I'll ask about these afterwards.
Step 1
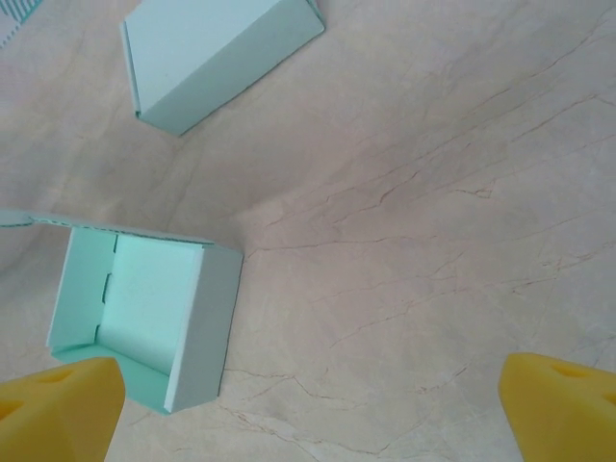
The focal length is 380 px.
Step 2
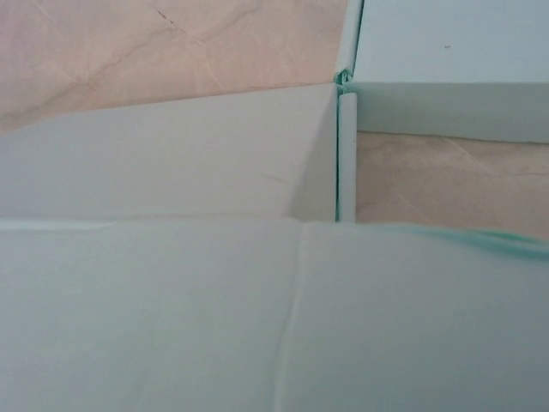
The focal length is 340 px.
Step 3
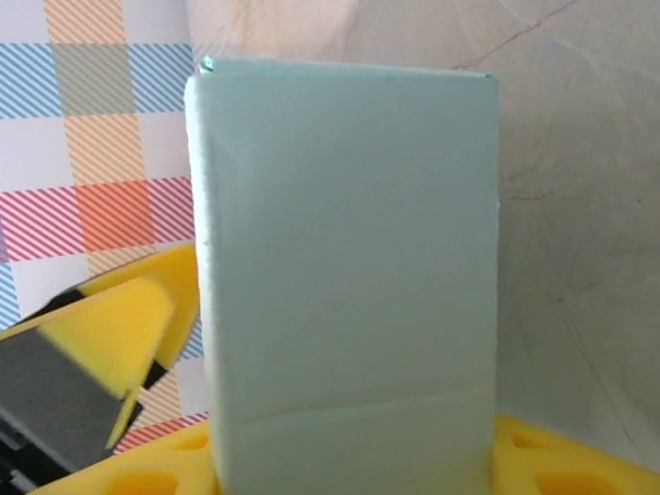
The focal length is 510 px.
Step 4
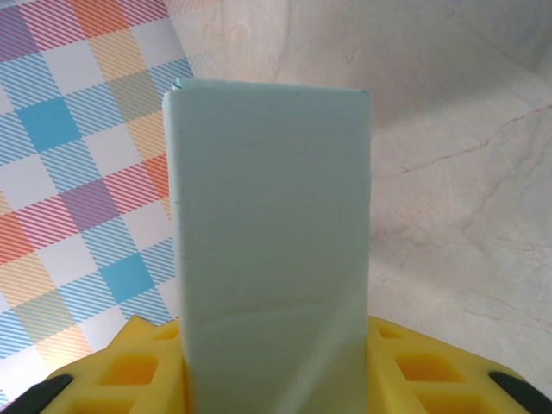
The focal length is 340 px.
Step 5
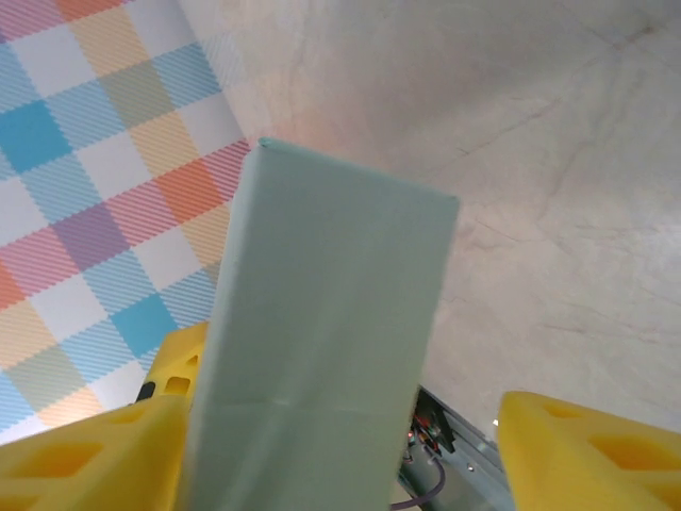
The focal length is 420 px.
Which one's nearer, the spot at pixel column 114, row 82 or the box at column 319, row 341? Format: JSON {"answer": "box at column 319, row 341"}
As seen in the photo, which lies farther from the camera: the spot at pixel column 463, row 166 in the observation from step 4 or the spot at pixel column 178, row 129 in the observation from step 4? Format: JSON {"answer": "spot at pixel column 463, row 166 in the observation from step 4"}
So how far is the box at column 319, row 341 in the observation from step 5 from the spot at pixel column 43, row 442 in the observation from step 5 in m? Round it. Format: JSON {"answer_m": 0.05}
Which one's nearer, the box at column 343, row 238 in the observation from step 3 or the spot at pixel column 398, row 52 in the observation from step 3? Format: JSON {"answer": "box at column 343, row 238 in the observation from step 3"}
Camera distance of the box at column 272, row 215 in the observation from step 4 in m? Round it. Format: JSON {"answer_m": 0.07}
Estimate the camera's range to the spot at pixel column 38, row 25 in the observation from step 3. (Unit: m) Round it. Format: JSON {"answer_m": 0.63}
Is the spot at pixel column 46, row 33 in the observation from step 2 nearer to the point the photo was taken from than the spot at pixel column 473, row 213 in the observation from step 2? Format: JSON {"answer": false}
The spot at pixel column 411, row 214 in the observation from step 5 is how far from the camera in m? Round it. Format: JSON {"answer_m": 0.08}
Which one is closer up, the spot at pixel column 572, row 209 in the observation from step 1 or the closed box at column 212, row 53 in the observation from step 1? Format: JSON {"answer": "spot at pixel column 572, row 209 in the observation from step 1"}
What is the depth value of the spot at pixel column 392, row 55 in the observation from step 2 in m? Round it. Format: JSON {"answer_m": 0.13}
